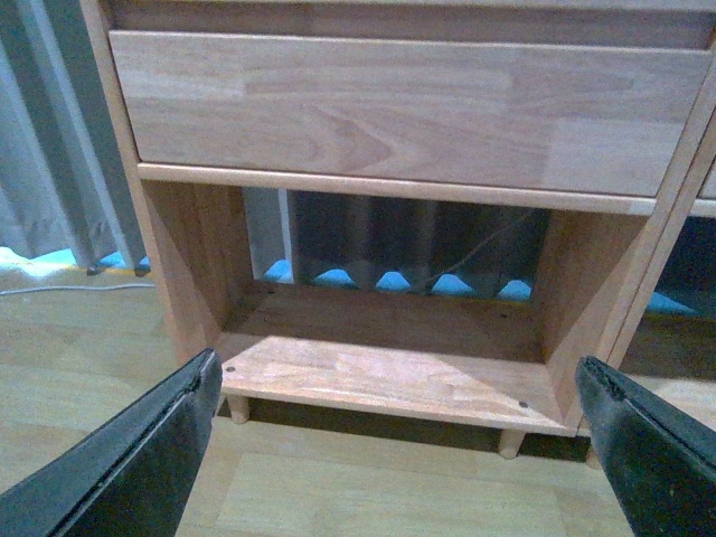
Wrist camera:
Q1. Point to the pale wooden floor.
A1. (x=369, y=492)

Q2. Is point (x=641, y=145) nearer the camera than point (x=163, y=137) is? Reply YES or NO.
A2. YES

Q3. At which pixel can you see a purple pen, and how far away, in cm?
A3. not in frame

